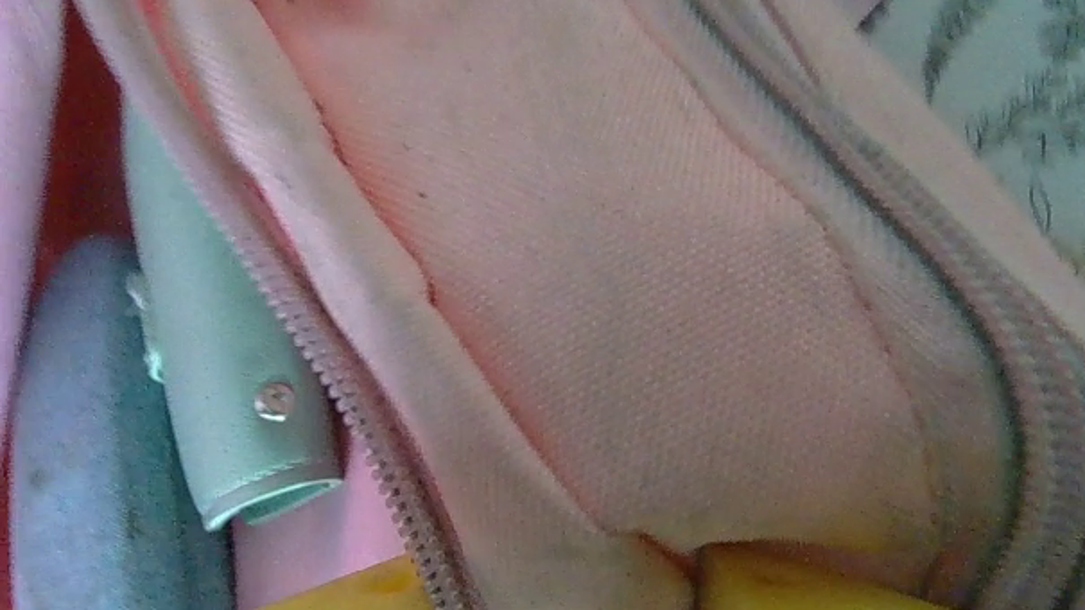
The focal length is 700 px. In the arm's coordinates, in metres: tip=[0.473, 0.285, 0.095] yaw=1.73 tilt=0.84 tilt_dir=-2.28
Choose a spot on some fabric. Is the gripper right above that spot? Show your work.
Fabric: pixel (657, 422)
Where the gripper would land: (580, 578)
Offset right in the image ≈ 0.021 m
Offset up in the image ≈ 0.020 m
Image right, in the arm's axes = (cos(yaw), sin(yaw)) = (cos(1.73), sin(1.73)) = (-0.159, 0.987)
Image up, in the arm's axes = (-sin(yaw), cos(yaw)) = (-0.987, -0.159)
Move = offset right × image right + offset up × image up = 0.021 × (-0.159, 0.987) + 0.020 × (-0.987, -0.159) = (-0.023, 0.018) m
New position = tip + move = (0.473, 0.285) + (-0.023, 0.018) = (0.450, 0.303) m
Length of the move = √((-0.023)² + 0.018²) = 0.029 m
Lined up (within 0.02 m)? 0.029 ≥ 0.02, so no
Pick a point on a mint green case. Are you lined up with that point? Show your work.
Mint green case: pixel (228, 348)
Where the gripper would land: (580, 578)
Offset right in the image ≈ -0.042 m
Offset up in the image ≈ 0.032 m
Image right, in the arm's axes = (cos(yaw), sin(yaw)) = (cos(1.73), sin(1.73)) = (-0.159, 0.987)
Image up, in the arm's axes = (-sin(yaw), cos(yaw)) = (-0.987, -0.159)
Move = offset right × image right + offset up × image up = -0.042 × (-0.159, 0.987) + 0.032 × (-0.987, -0.159) = (-0.025, -0.047) m
New position = tip + move = (0.473, 0.285) + (-0.025, -0.047) = (0.448, 0.238) m
Length of the move = √((-0.025)² + (-0.047)²) = 0.053 m
Lined up (within 0.02 m)? 0.053 ≥ 0.02, so no
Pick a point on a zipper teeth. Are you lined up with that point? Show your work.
Zipper teeth: pixel (379, 440)
Where the gripper would land: (580, 578)
Offset right in the image ≈ -0.004 m
Offset up in the image ≈ 0.019 m
Image right, in the arm's axes = (cos(yaw), sin(yaw)) = (cos(1.73), sin(1.73)) = (-0.159, 0.987)
Image up, in the arm's axes = (-sin(yaw), cos(yaw)) = (-0.987, -0.159)
Move = offset right × image right + offset up × image up = -0.004 × (-0.159, 0.987) + 0.019 × (-0.987, -0.159) = (-0.018, -0.007) m
New position = tip + move = (0.473, 0.285) + (-0.018, -0.007) = (0.455, 0.278) m
Length of the move = √((-0.018)² + (-0.007)²) = 0.019 m
Lined up (within 0.02 m)? 0.019 < 0.02, so yes
